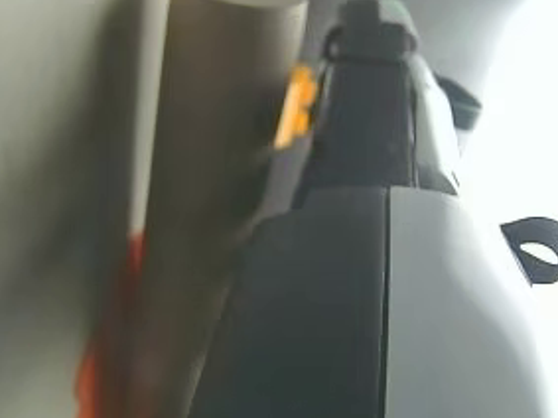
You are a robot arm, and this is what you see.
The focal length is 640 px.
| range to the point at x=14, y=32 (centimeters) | 9.0 |
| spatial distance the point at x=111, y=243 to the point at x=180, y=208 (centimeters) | 2.9 |
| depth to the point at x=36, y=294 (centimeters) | 12.0 |
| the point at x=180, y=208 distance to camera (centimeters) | 12.4 |
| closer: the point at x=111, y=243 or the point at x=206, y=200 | point at x=206, y=200 |
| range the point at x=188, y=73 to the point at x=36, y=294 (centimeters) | 5.0 |
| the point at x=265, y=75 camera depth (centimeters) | 11.1 |
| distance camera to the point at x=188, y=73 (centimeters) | 11.1 |
